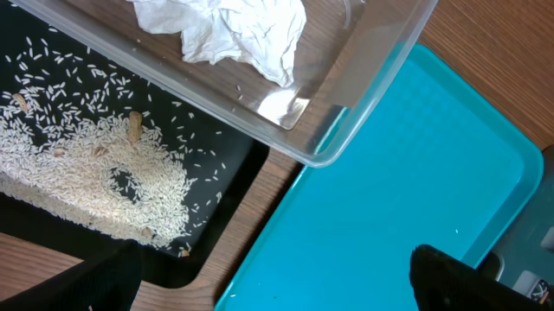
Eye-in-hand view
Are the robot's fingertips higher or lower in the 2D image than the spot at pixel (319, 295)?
Higher.

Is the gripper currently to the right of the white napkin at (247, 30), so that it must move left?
Yes.

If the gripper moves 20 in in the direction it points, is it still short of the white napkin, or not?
No.

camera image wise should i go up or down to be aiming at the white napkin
up

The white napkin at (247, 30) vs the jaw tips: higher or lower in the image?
Higher.

